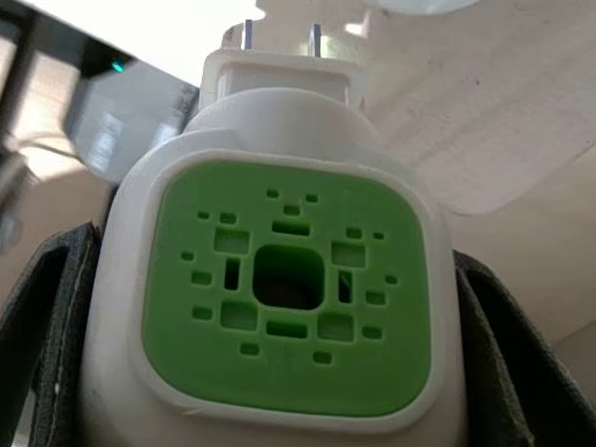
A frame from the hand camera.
1. Which of the surface at (x=397, y=270) or the surface at (x=100, y=85) is the shorter distance from the camera?
surface at (x=397, y=270)
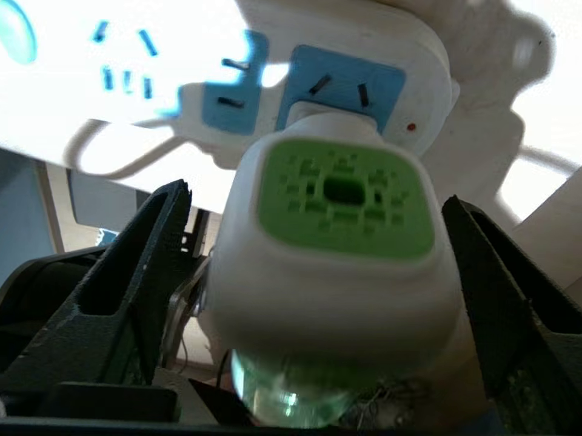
2. Which of the surface at (x=211, y=400) or the surface at (x=69, y=282) is the shorter distance from the camera?
surface at (x=211, y=400)
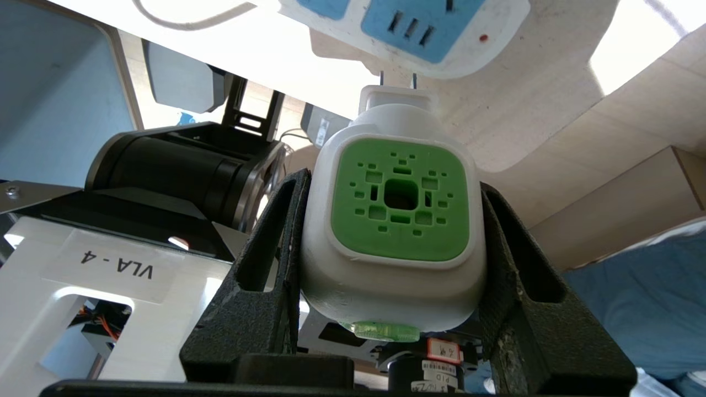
3. Which of the surface at (x=395, y=141) or the surface at (x=678, y=97) is the shorter distance from the camera?
surface at (x=395, y=141)
